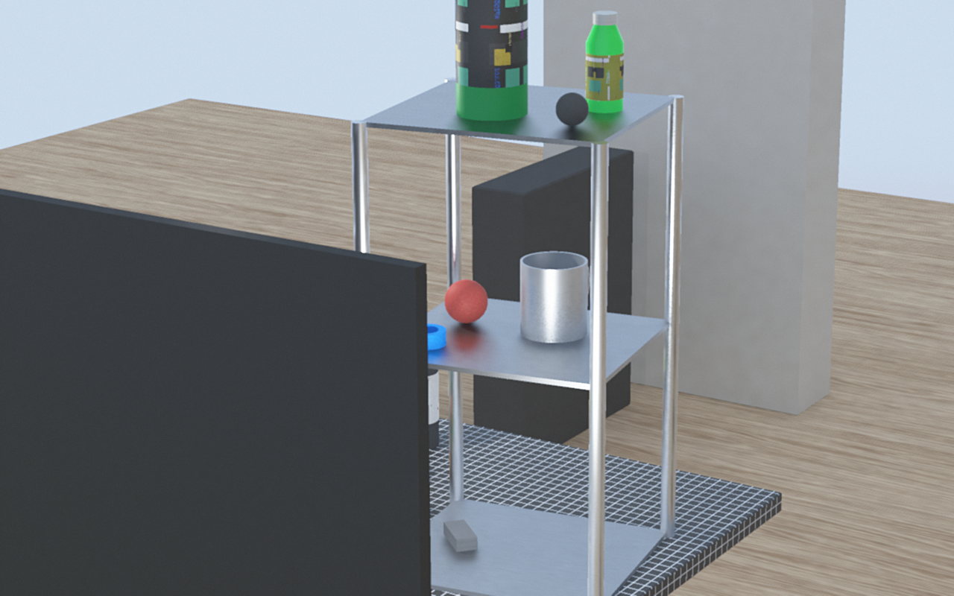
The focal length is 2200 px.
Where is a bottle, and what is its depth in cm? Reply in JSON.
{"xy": [604, 64], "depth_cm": 267.6}
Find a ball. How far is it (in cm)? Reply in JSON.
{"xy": [572, 109], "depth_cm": 260.2}
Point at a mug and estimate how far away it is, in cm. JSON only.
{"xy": [554, 296], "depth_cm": 276.7}
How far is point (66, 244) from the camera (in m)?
2.471
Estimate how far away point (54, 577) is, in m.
2.622
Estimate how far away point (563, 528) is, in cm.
296.8
